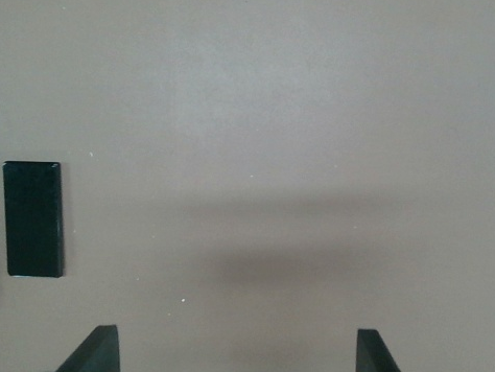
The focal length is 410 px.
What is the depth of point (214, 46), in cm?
51.4
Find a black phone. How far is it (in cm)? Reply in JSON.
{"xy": [33, 217], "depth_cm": 53.6}
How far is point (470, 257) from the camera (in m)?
0.559
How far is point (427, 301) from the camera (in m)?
0.567
